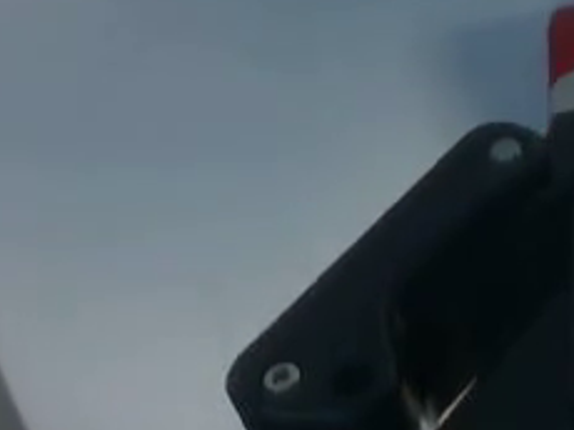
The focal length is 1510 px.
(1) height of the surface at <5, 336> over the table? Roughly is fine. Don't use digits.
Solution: zero millimetres
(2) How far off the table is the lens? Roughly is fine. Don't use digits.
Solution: two hundred five millimetres
